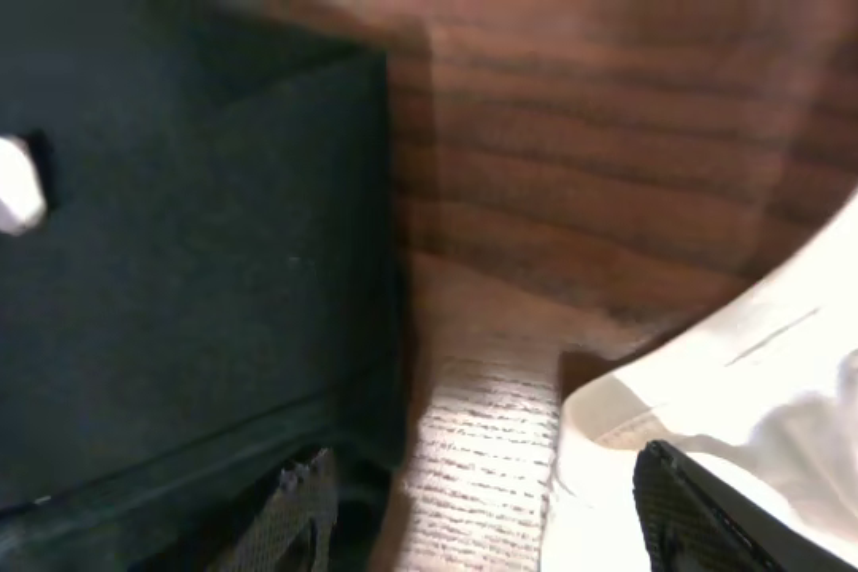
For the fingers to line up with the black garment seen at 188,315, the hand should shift 8.0 cm to the left.
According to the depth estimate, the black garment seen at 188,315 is 14.0 cm from the camera.
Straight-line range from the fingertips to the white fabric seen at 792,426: 6.6 cm.
